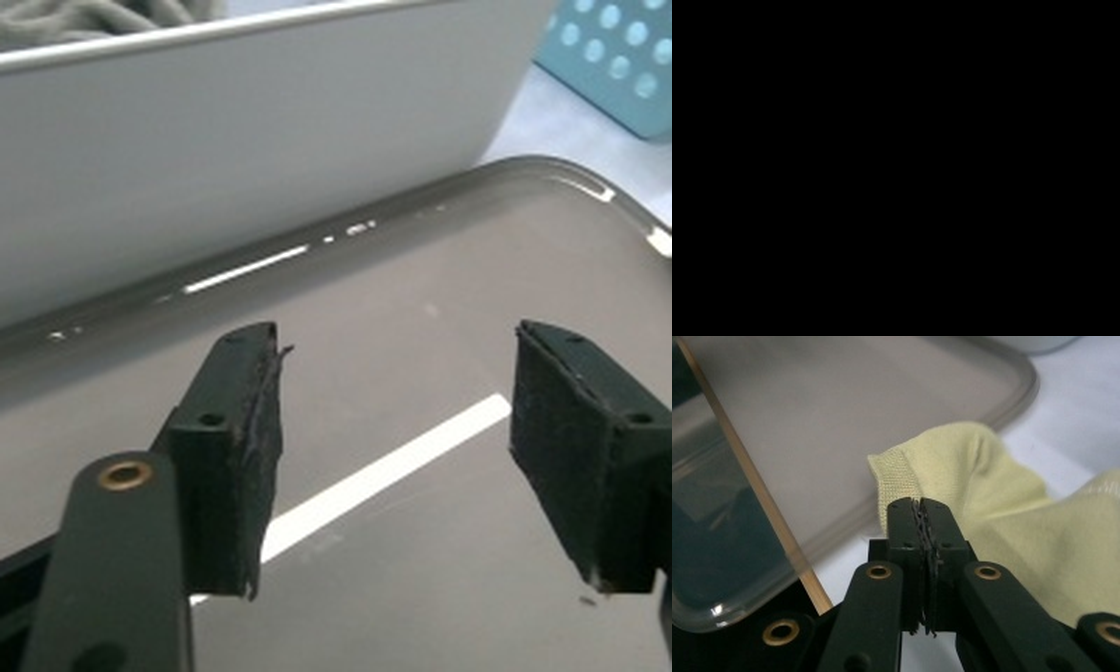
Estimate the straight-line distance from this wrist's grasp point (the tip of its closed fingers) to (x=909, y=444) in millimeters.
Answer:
31

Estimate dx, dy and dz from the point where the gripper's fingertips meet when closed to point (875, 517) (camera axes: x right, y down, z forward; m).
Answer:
(-0.016, 0.000, 0.035)

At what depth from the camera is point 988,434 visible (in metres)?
0.123

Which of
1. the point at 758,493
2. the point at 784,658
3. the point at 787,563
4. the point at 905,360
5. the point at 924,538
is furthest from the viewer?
the point at 905,360

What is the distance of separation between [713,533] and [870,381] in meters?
0.136

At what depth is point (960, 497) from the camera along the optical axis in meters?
0.116

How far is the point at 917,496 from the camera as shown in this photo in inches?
4.32

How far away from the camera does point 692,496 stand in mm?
180

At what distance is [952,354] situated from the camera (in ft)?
0.670

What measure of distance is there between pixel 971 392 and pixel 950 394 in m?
0.012

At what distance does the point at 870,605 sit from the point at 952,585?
2.6cm

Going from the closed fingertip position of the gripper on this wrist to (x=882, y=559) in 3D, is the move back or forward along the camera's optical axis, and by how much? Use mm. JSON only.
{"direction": "back", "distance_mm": 28}

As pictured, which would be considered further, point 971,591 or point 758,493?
point 758,493

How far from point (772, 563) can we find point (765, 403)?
12.9cm

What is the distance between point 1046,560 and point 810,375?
0.205m

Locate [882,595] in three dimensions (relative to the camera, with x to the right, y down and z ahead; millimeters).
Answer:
(-3, 18, 61)

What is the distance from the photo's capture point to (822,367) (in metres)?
0.227

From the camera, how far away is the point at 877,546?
8.8cm

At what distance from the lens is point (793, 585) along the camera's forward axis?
13.9 centimetres

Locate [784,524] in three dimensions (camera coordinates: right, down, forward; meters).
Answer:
(-0.057, 0.010, 0.155)

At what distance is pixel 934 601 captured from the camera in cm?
7.7

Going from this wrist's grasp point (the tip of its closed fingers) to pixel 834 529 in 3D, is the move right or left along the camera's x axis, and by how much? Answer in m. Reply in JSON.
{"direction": "left", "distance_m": 0.036}

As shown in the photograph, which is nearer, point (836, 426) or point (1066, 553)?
point (1066, 553)

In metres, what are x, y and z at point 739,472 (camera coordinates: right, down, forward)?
(-0.095, -0.019, 0.183)

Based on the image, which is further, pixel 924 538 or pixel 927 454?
pixel 927 454

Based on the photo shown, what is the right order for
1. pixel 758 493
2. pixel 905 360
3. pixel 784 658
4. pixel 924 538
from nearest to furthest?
pixel 784 658 → pixel 924 538 → pixel 758 493 → pixel 905 360

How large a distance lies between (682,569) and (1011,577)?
0.160 m
